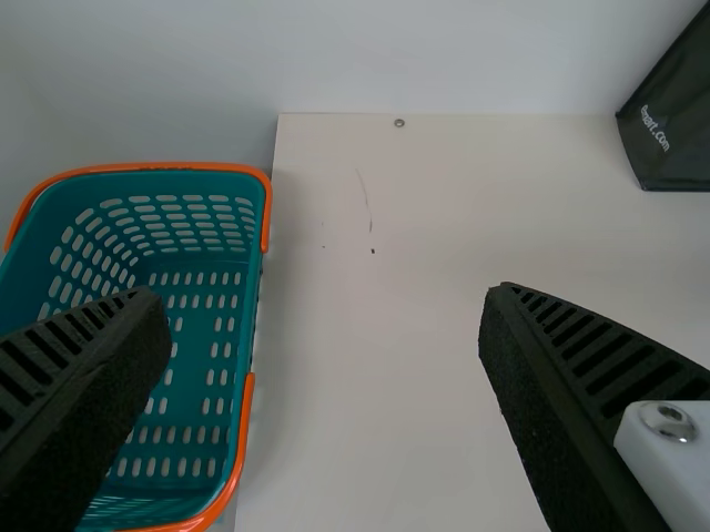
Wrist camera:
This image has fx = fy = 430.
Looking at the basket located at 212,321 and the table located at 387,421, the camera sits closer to the table.
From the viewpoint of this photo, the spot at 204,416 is 55 cm away.
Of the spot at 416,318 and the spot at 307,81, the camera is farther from the spot at 307,81.
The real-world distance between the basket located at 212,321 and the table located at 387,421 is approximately 31 cm.
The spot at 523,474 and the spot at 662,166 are 40 cm apart.
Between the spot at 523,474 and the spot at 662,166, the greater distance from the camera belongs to the spot at 662,166.
